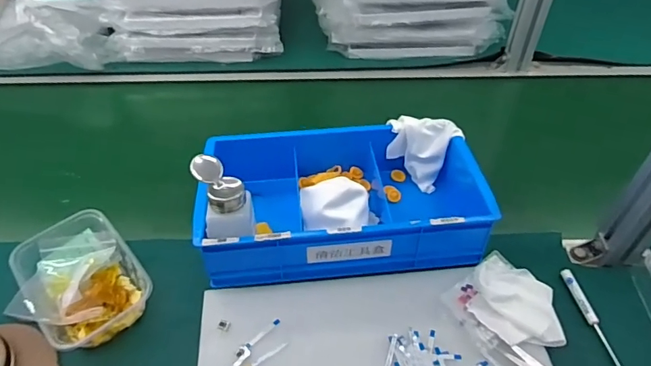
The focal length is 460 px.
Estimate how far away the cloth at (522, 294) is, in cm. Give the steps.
Endpoints: (473, 274), (566, 343)
True size ≈ 13.3 cm
Size in pixels = √((566 - 473)² + (343 - 274)²) = 116 px
Depth = focal length · true size / size in pixels = 460 · 13.3 / 116 = 52.7 cm
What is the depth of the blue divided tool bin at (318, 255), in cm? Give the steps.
Endpoints: (191, 218), (493, 195)
True size ≈ 40.2 cm
Size in pixels = √((493 - 191)² + (218 - 195)²) = 303 px
Depth = focal length · true size / size in pixels = 460 · 40.2 / 303 = 61.0 cm
